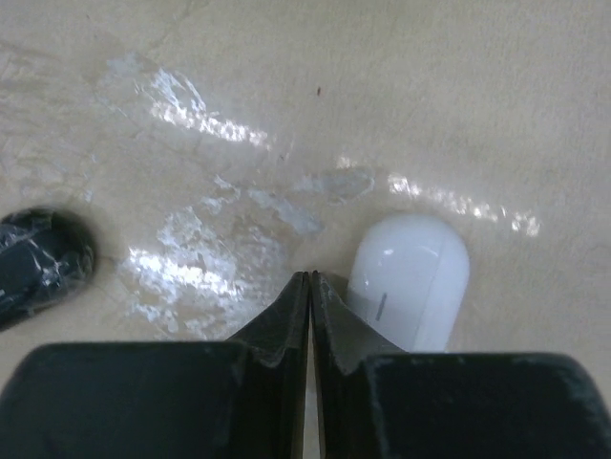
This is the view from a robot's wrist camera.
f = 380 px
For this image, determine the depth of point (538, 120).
Around 13.8 centimeters.

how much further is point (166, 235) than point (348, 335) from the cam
Around 7.3 centimeters.

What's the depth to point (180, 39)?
Around 14.8 centimeters.

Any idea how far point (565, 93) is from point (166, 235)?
Around 16.4 centimeters.

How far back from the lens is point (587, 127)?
Around 13.6 centimeters.

